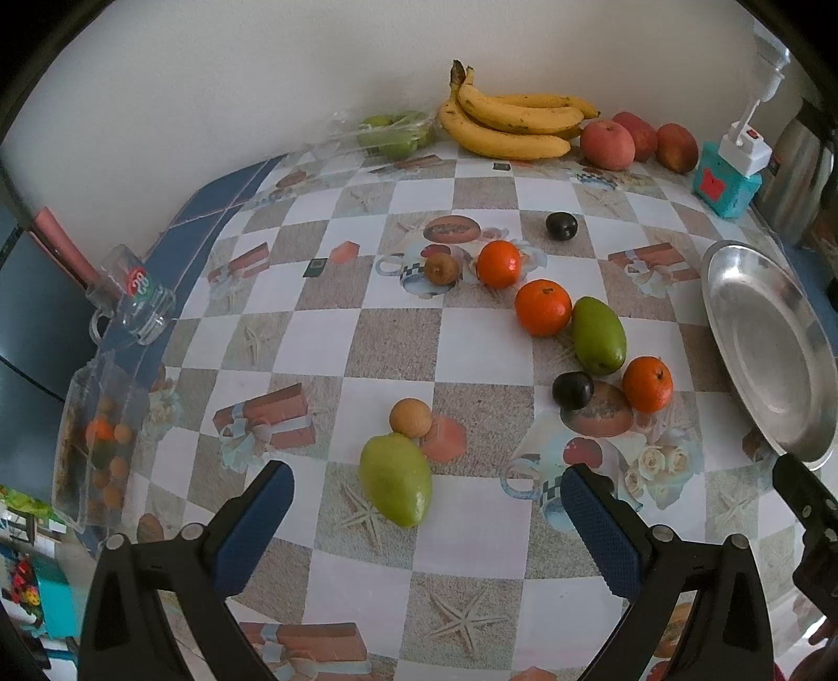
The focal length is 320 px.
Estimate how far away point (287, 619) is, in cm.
15.4
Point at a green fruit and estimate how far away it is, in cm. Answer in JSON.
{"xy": [394, 471], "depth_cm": 16.2}
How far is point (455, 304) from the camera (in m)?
0.24
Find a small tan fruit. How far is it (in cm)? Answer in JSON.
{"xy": [411, 417], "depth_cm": 18.8}
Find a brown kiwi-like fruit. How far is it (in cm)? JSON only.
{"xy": [440, 268], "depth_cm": 23.5}
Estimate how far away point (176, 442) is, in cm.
22.9
